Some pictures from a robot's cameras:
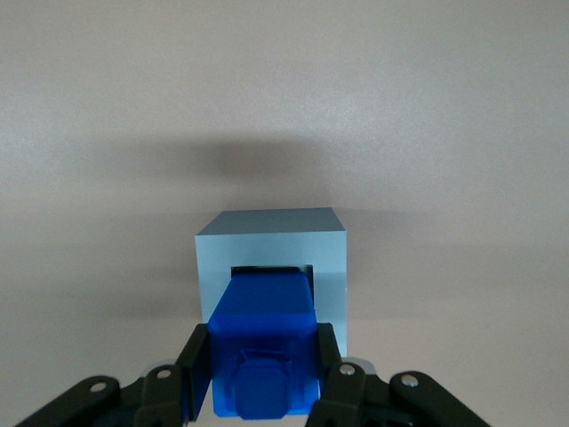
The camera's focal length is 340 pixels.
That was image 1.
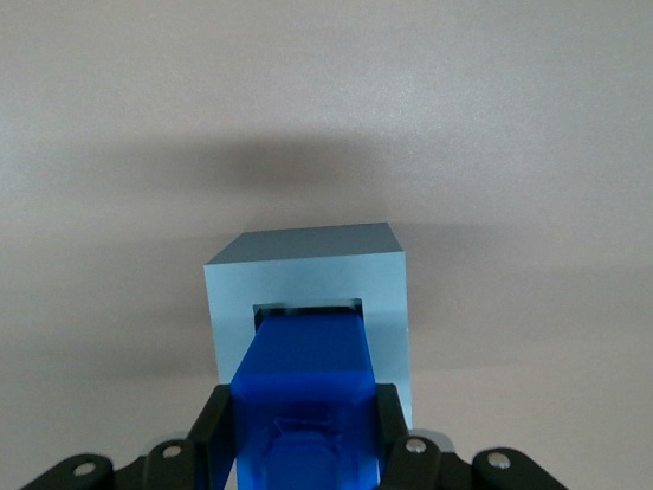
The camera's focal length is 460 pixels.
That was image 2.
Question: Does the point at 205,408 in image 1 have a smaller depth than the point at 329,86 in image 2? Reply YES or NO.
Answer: NO

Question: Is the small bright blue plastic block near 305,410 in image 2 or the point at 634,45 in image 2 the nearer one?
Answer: The small bright blue plastic block near 305,410 in image 2

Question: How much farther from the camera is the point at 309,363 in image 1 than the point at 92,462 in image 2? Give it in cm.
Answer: 3.9 centimetres

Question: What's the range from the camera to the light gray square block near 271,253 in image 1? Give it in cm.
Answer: 20.5 centimetres

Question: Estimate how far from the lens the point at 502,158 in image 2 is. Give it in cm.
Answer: 26.7 centimetres

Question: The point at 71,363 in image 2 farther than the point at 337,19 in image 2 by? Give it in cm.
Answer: 4.5 centimetres

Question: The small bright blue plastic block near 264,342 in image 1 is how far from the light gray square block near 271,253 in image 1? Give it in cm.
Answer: 6.7 centimetres

